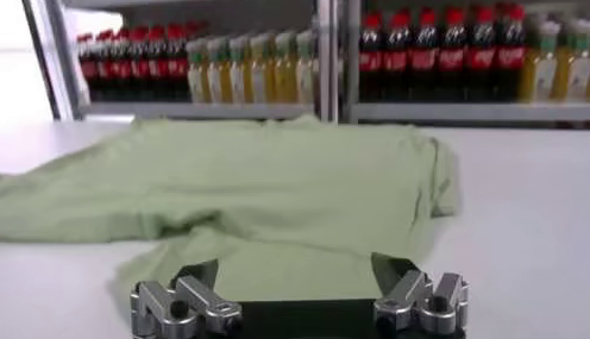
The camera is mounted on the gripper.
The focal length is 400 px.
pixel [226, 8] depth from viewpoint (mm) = 965
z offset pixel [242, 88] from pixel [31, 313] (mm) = 565
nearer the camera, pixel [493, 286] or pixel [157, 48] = pixel [493, 286]
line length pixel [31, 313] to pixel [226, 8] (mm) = 861
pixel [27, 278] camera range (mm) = 288
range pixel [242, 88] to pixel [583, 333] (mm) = 705
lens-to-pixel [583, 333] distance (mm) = 224
